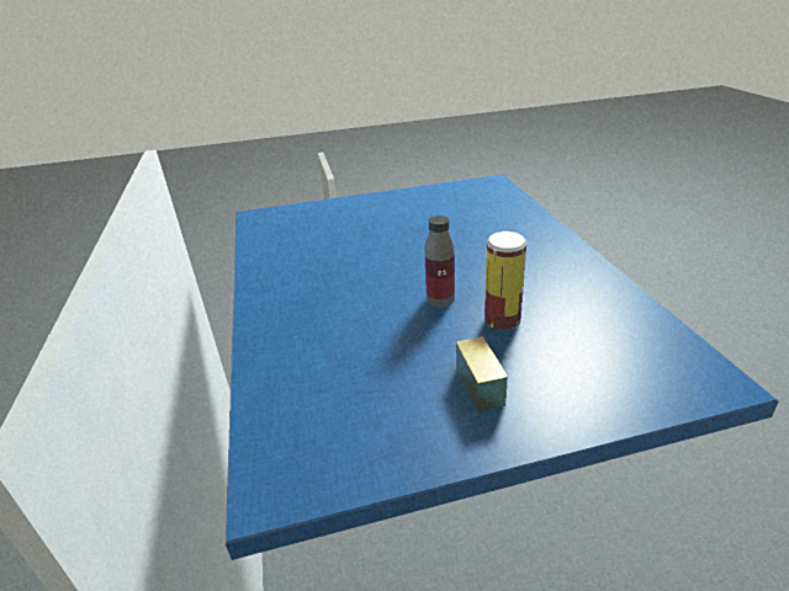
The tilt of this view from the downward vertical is 58°.
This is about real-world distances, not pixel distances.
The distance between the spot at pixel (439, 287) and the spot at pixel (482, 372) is 8 inches.
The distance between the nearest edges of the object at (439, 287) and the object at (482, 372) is 6 inches.
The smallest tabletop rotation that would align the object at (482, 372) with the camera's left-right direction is 77°.
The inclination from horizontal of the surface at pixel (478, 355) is 0°.
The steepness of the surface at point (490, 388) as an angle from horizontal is 90°.
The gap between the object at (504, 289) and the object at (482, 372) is 3 inches.
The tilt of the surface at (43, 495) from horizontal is 90°.
